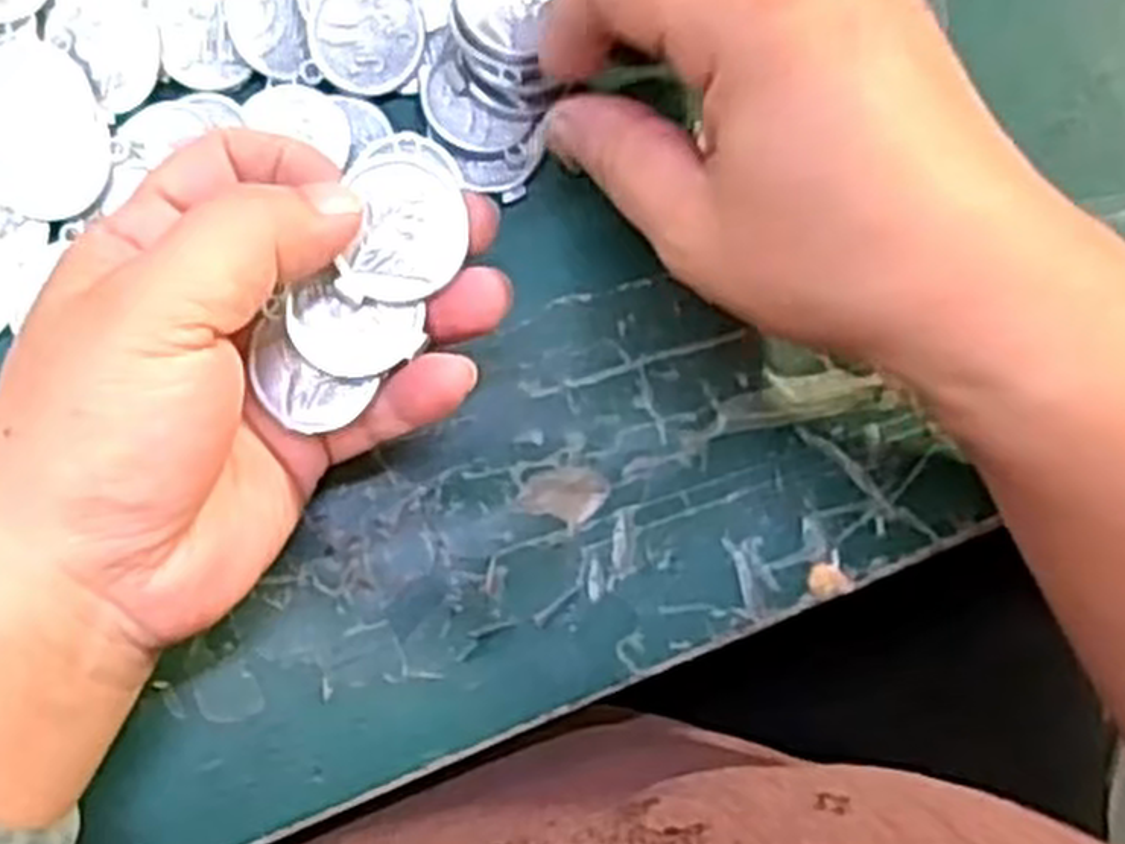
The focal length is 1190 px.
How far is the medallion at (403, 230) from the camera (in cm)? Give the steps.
Edge pixels: (402, 133), (402, 305)
Actual size ≈ 3.6 cm
Size in the image = 305 - 133 = 172 px
Depth = focal length × actual size / size in the image = 1190 × 3.6 / 172 = 24.9 cm
